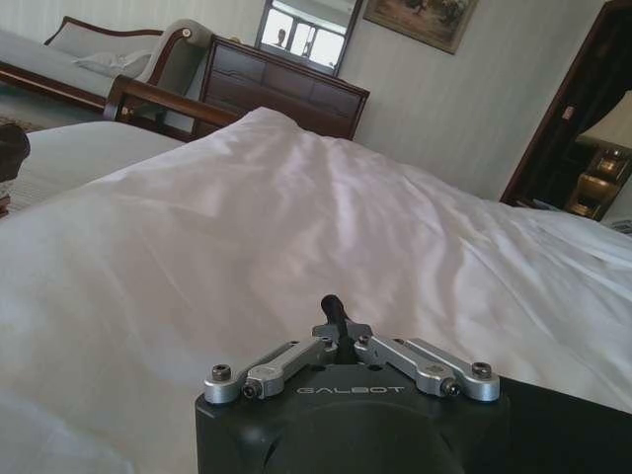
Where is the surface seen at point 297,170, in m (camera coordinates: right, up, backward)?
(-0.035, 0.126, -0.687)

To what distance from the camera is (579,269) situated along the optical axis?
846 mm

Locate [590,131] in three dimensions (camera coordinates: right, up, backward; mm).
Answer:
(1550, 628, -2206)

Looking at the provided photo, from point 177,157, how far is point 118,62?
8.438ft

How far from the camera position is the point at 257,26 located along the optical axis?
302.2cm

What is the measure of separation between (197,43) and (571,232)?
2388 millimetres

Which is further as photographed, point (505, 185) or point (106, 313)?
point (505, 185)

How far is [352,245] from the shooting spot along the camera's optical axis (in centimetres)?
46.5

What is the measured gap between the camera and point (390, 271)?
44.3cm

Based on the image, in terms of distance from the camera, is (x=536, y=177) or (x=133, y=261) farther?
(x=536, y=177)

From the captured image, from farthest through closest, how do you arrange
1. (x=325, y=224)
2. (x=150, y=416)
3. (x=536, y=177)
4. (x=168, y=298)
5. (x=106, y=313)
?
(x=536, y=177) > (x=325, y=224) > (x=168, y=298) > (x=106, y=313) > (x=150, y=416)

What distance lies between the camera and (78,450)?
12.9cm

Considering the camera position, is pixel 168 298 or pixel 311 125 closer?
pixel 168 298

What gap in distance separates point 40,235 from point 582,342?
50.6 cm

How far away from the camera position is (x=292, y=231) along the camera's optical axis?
0.427 m

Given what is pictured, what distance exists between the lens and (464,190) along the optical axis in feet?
11.701

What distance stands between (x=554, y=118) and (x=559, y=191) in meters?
0.609

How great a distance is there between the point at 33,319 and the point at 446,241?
538 millimetres

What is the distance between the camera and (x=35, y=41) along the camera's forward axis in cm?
282.8

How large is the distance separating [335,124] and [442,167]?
118.9cm

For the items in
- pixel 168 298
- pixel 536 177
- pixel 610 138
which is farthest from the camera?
pixel 536 177

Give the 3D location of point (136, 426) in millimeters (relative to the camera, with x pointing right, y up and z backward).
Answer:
(-69, -70, -148)

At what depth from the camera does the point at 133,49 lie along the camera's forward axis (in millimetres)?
2849
